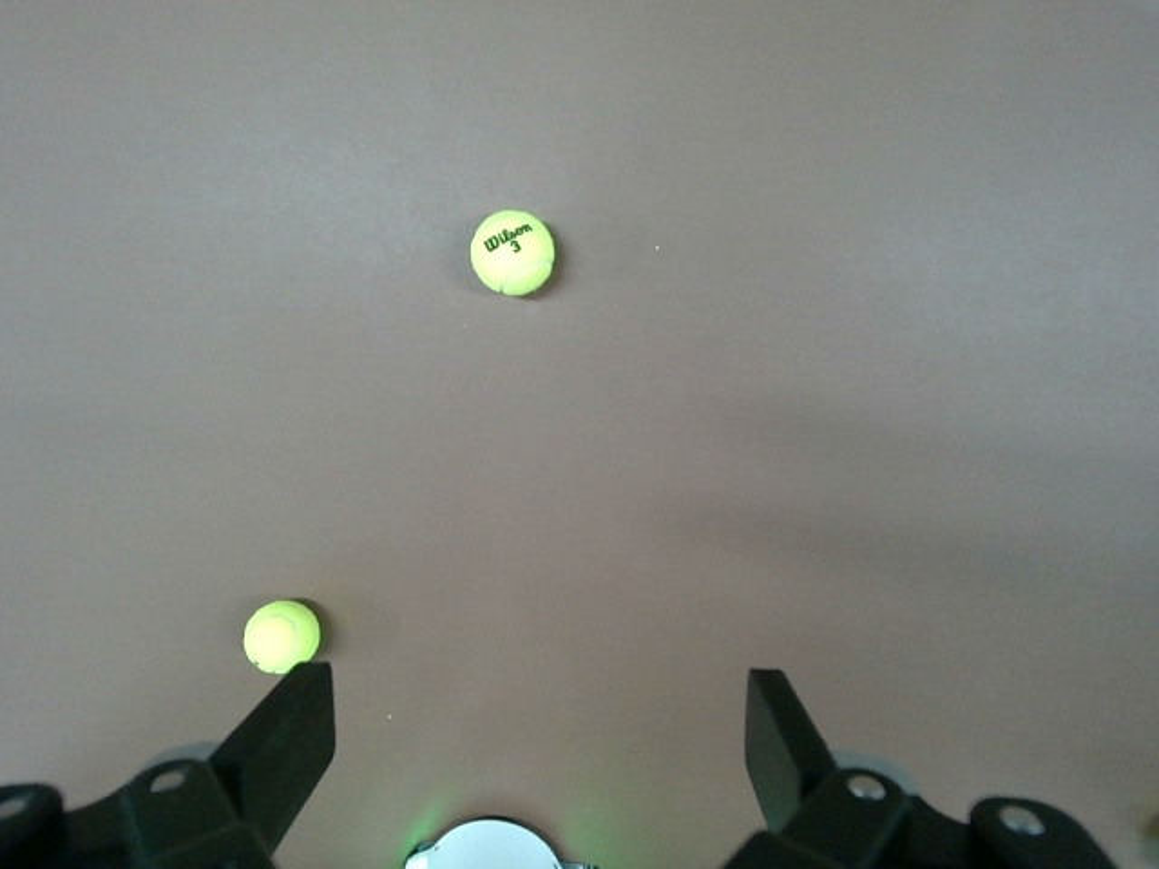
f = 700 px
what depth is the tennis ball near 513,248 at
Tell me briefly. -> Looks like 55.6 centimetres.
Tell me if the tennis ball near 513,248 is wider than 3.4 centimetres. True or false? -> True.
